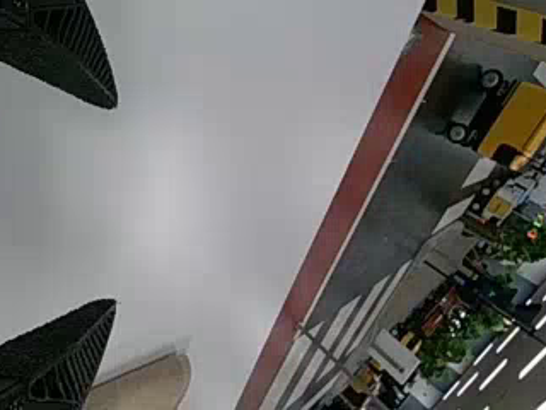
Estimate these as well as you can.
Prompt: How far is the spot at (384, 118) from me, looking through this camera in m?
Response: Estimated at 2.5 m.

Prompt: How far off is the spot at (468, 265) from whoever took this picture in m?
Response: The spot at (468, 265) sits about 8.3 m away.

Prompt: What's the distance from my viewpoint to the spot at (464, 98) in m?
Response: Maybe 3.5 m.

